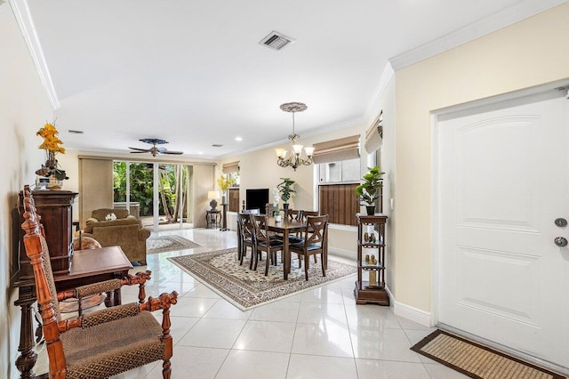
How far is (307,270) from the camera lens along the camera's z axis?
12.2ft

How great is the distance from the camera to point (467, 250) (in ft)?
7.48

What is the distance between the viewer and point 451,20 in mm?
2025

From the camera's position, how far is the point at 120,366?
4.20 feet

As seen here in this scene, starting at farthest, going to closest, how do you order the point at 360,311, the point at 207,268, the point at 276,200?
the point at 276,200 > the point at 207,268 > the point at 360,311

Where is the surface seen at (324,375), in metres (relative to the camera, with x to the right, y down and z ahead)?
(0.28, 1.28, 1.81)

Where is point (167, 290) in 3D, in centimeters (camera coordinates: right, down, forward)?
(-152, 132, 344)

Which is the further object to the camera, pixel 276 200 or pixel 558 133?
pixel 276 200

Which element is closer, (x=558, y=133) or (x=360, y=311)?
(x=558, y=133)

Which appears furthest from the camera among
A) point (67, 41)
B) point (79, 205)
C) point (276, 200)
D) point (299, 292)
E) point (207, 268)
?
point (79, 205)

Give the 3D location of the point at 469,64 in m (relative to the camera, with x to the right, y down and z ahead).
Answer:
(1.53, -1.03, 2.18)

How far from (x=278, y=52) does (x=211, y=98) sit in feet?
5.00

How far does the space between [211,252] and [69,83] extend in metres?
3.63

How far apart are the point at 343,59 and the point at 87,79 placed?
283 centimetres

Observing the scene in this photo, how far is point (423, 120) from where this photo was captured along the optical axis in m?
2.47

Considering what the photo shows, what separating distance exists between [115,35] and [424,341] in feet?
11.8

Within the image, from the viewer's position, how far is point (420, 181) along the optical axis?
2.50 metres

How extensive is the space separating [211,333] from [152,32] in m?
2.61

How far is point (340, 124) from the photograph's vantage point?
5.03 metres

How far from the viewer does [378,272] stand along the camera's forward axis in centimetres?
327

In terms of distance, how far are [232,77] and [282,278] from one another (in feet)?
8.94

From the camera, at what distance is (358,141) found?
4.76 meters

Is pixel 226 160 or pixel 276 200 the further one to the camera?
pixel 226 160
